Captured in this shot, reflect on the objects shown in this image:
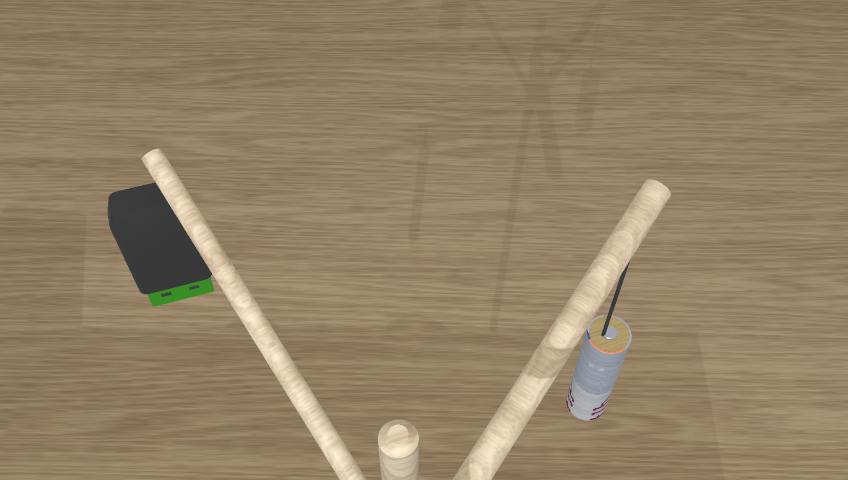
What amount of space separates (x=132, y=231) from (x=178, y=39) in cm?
167.7

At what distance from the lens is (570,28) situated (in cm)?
186.1

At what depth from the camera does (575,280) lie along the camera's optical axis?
1507 mm

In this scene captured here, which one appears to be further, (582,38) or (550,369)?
(582,38)

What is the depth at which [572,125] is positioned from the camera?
1707mm

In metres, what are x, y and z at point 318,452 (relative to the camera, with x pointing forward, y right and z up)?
(1.332, -0.154, -0.311)

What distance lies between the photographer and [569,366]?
1415 mm

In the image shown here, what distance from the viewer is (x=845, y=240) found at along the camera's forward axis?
155.6 cm

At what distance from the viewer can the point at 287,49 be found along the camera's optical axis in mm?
1822

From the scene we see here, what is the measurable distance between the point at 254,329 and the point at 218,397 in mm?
1186

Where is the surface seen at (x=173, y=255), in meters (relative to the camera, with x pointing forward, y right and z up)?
(0.277, -0.076, -0.005)

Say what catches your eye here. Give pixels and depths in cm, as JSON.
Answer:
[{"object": "battery", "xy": [598, 367], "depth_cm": 37.7}]

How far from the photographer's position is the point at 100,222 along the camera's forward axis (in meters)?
1.572

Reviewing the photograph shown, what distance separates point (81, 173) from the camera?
163.5 centimetres

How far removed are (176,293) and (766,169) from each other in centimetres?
152.7

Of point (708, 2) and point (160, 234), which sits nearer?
point (160, 234)

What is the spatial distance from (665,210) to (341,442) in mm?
1421

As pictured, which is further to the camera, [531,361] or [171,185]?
[531,361]
